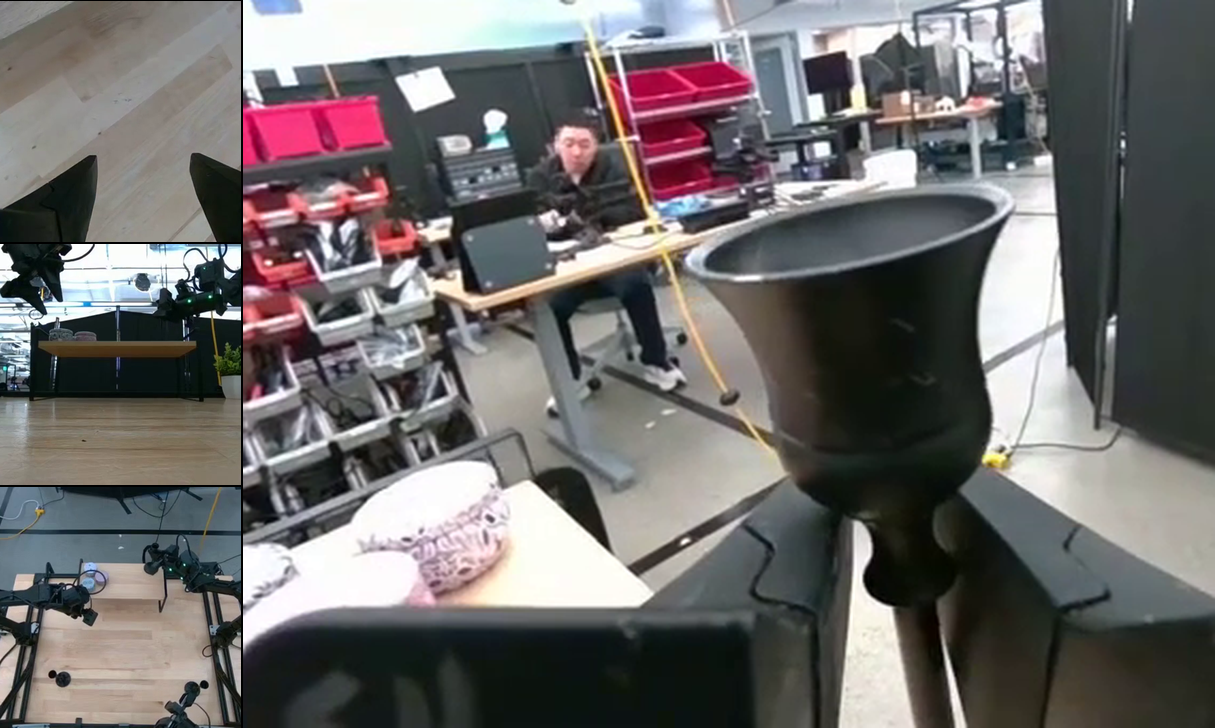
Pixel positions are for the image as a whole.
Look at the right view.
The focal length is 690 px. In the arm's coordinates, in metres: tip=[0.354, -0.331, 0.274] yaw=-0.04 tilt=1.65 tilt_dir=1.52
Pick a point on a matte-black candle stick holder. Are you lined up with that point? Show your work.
Matte-black candle stick holder: at (854, 344)
Spot straight below the gripper: (880, 462)
Offset right in the picture ≈ -0.002 m
Offset up in the picture ≈ -0.035 m (measured parallel to the ground, though from here the point appears above the landing spot)
Picture right, in the arm's axes = (cos(yaw), sin(yaw)) = (cos(-0.04), sin(-0.04)) = (0.999, -0.040)
Picture up, in the arm's axes = (-sin(yaw), cos(yaw)) = (0.040, 0.999)
Move = offset right × picture right + offset up × picture up = -0.002 × (0.999, -0.040) + (-0.035) × (0.040, 0.999) = (-0.003, -0.035) m
Goal = tip + move = (0.354, -0.331) + (-0.003, -0.035) = (0.351, -0.366) m
Length of the move = √((-0.003)² + (-0.035)²) = 0.035 m
Lined up (within 0.02 m)? 0.035 ≥ 0.02, so no
